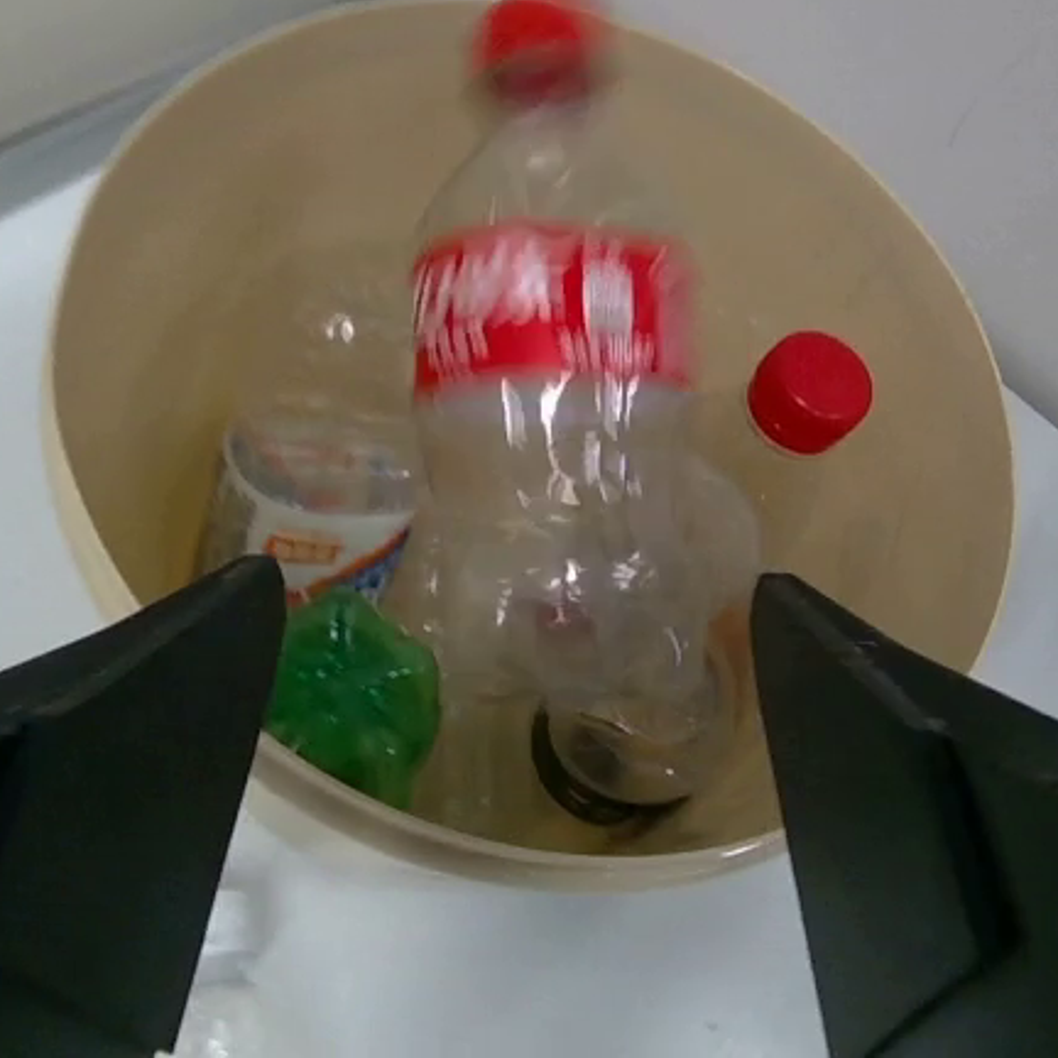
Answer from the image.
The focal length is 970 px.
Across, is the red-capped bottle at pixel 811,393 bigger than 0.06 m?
no
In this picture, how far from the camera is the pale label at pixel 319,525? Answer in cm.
31.6 cm
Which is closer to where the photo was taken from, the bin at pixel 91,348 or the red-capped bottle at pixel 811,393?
the bin
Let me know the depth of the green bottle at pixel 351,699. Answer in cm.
27.0 cm
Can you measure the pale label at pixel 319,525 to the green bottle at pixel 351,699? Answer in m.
0.068 m
